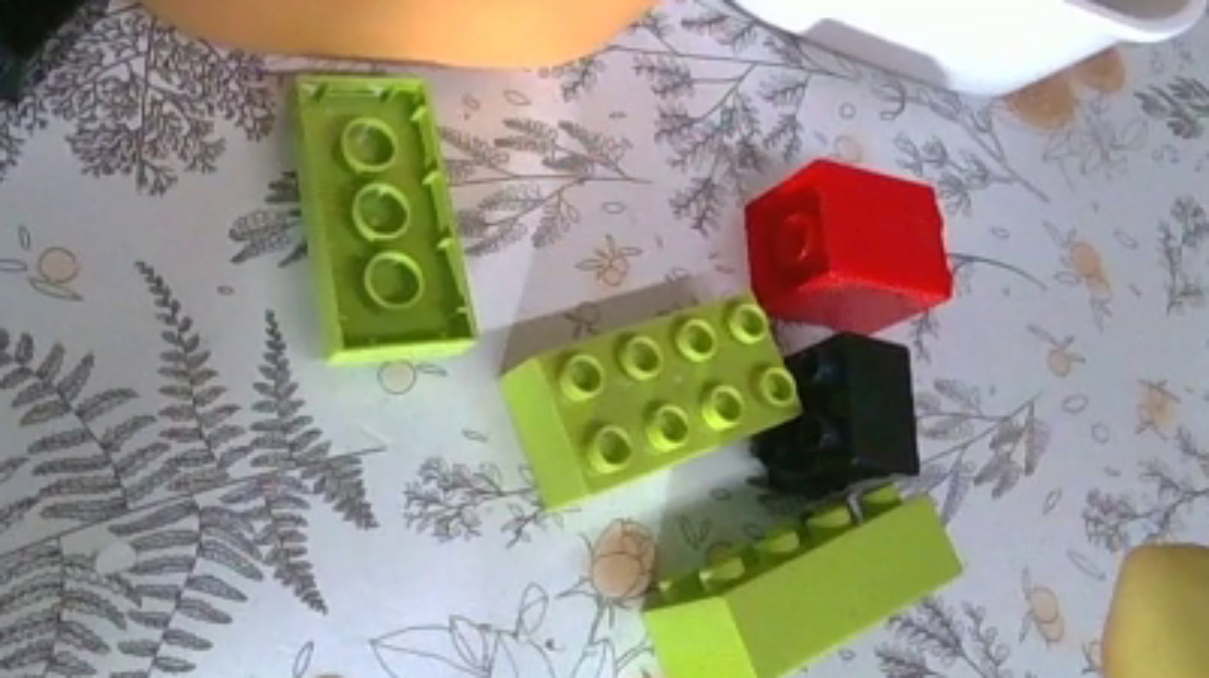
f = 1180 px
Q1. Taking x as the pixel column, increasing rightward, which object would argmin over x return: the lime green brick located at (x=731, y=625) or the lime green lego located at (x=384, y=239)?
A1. the lime green lego

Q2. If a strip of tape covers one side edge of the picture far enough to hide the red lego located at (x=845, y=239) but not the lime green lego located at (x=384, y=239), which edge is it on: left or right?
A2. right

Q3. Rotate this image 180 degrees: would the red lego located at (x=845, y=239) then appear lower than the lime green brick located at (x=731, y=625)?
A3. yes

